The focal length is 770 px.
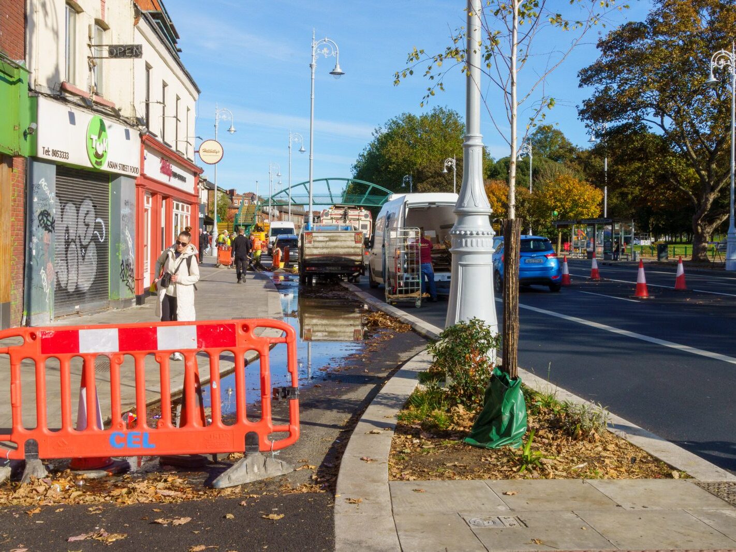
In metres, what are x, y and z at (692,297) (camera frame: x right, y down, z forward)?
(7.89, 0.53, 18.62)

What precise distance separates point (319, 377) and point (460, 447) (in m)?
3.58

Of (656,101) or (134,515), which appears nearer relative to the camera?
(134,515)

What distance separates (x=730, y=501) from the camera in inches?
176

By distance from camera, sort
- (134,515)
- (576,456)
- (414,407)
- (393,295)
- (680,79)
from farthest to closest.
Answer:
(680,79) > (393,295) > (414,407) > (576,456) > (134,515)

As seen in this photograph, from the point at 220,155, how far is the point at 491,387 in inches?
848

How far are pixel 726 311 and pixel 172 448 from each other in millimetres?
13112

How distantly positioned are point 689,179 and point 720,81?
1045 centimetres

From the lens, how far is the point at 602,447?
553cm

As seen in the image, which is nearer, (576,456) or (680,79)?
(576,456)

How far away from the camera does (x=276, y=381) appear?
8.90m

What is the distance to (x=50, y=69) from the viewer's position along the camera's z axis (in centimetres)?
1275

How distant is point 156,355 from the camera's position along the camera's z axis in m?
5.16

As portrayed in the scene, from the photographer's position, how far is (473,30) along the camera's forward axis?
7176 mm

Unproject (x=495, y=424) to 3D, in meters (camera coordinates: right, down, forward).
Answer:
(0.92, 1.08, 5.57)

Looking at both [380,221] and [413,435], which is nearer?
[413,435]

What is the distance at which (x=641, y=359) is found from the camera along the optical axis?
969 centimetres

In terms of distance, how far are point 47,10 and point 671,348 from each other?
11.0 meters

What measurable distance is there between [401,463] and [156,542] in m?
1.83

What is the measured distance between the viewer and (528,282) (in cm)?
2125

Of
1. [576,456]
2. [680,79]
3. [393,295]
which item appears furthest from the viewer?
[680,79]

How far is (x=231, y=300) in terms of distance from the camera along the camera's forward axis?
731 inches

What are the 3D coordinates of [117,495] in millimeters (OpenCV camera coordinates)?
(-1544, 1354, 4719)
